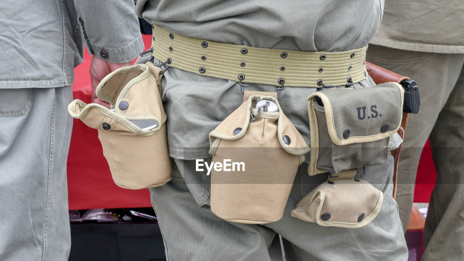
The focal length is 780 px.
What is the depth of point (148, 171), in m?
1.220
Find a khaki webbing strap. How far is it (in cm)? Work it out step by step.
Pixel: (258, 61)
Edge pixels: (153, 50), (365, 72)
Apparent size = sqrt((365 - 153)^2 + (72 - 50)^2) = 213 px
Actual size ≈ 33.0 cm
Distance from the camera = focal length * actual size / apparent size = 780 * 33.0 / 213 = 120.8 cm
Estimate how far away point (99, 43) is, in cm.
148.1
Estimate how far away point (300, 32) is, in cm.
115.2
